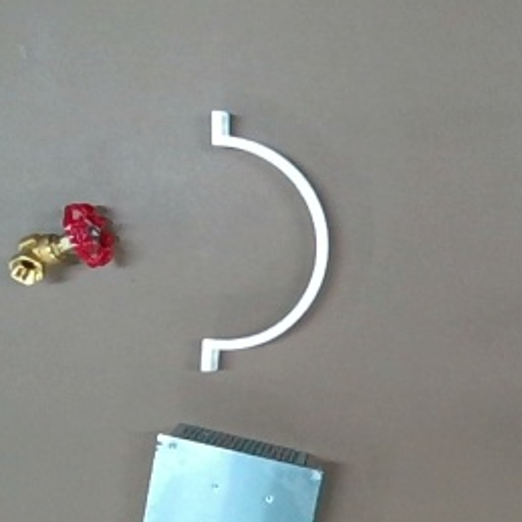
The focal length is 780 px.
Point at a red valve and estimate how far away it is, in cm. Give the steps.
Position in the image: (91, 236)
Edges: (75, 203), (105, 263)
Apparent size = √((105 − 75)² + (263 − 203)²) = 67 px
Actual size ≈ 4.9 cm
Depth = focal length × actual size ÷ apparent size = 780 × 4.9 ÷ 67 = 57.0 cm
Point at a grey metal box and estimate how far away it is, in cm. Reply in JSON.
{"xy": [230, 508], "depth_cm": 60.3}
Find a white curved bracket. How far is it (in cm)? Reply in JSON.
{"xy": [222, 121], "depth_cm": 58.2}
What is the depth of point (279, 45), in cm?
58.7
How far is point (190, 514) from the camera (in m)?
0.606
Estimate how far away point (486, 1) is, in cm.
57.4
